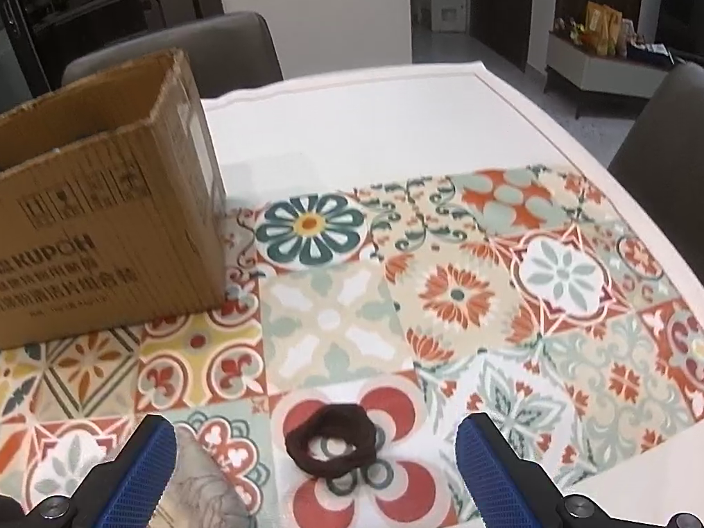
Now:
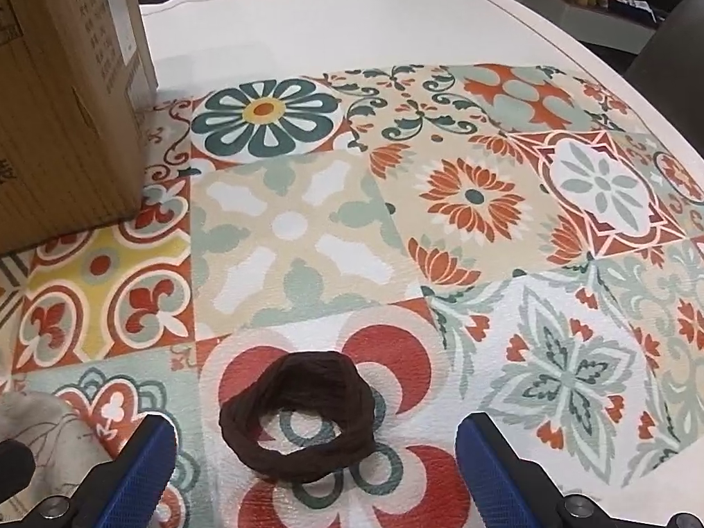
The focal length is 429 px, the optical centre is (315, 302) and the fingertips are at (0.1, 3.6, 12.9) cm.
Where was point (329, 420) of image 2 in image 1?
[350, 444]
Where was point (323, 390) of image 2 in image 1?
[347, 426]
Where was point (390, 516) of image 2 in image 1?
[385, 502]
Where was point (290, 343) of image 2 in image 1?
[328, 397]
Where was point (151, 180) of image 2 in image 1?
[229, 279]
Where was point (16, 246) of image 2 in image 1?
[128, 322]
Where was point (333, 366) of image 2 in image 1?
[354, 412]
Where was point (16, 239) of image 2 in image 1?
[129, 317]
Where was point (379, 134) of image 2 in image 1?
[392, 246]
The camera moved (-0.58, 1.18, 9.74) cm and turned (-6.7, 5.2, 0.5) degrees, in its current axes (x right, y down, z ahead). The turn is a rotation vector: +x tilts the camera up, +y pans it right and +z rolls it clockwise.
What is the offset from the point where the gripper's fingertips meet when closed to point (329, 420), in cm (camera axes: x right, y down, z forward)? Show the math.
Match in image 1: (350, 444)
Lens distortion: too large to triangulate
Depth by eye ≈ 14.1 cm
Right of the camera = (x - centre x) × depth / focal length = (329 - 315) × 14.1 / 429 = 0.5 cm
Down from the camera = (y - centre y) × depth / focal length = (420 - 302) × 14.1 / 429 = 3.9 cm
From the fingertips = (right, down, depth) - fingertips = (0.5, 3.9, 14.1) - (0.1, 3.6, 12.9) = (0.4, 0.3, 1.2) cm
Between the fingers? maybe
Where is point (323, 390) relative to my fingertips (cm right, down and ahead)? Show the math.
Match in image 1: (347, 426)
Lens distortion: too large to triangulate
Depth by eye ≈ 13.7 cm
Right of the camera = (x - centre x) × depth / focal length = (323 - 315) × 13.7 / 429 = 0.3 cm
Down from the camera = (y - centre y) × depth / focal length = (390 - 302) × 13.7 / 429 = 2.8 cm
From the fingertips = (right, down, depth) - fingertips = (0.3, 2.8, 13.7) - (0.1, 3.6, 12.9) = (0.2, -0.8, 0.8) cm
Between the fingers? maybe
